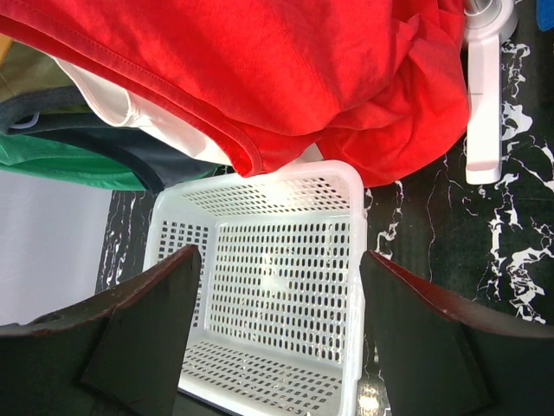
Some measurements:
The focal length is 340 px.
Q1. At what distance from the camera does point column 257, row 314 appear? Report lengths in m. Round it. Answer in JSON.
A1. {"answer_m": 0.49}

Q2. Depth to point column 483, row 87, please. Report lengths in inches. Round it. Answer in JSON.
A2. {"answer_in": 14}

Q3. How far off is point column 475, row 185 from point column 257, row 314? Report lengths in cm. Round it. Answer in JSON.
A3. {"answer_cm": 33}

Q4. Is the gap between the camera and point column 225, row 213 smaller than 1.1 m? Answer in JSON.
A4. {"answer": true}

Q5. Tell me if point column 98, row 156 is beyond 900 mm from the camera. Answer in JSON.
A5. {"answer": false}

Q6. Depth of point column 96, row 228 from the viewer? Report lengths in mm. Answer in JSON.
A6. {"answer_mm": 858}

